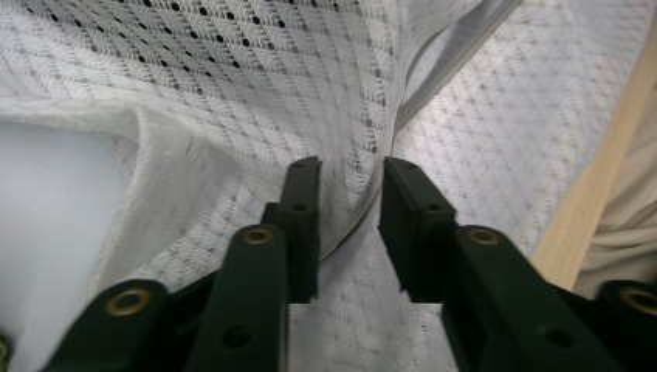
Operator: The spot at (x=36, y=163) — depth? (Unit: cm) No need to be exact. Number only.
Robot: 12
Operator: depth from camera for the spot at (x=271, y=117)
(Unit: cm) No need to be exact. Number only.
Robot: 12
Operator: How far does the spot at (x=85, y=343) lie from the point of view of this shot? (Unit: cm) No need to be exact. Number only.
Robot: 5
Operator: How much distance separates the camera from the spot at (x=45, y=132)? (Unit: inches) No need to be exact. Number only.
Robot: 5
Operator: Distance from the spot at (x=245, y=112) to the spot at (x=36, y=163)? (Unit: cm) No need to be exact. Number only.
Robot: 7
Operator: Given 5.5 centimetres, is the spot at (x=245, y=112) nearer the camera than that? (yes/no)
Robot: No
